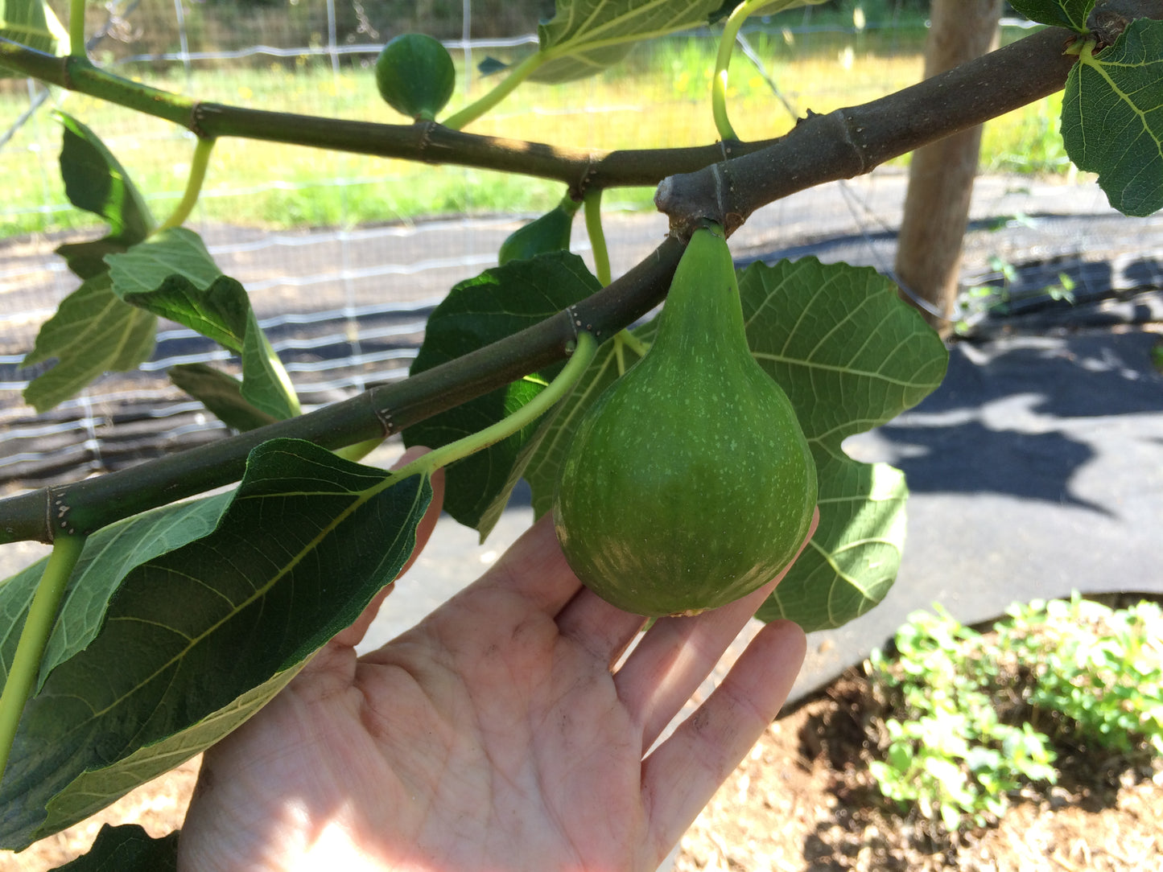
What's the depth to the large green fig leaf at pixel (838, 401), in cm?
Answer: 39.9
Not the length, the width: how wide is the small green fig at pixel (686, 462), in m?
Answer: 0.052
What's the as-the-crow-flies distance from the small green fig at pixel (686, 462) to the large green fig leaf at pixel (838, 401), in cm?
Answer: 11.7
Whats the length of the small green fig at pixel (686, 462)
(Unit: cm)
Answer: 8.1
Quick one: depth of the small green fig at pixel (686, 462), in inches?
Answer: 11.6
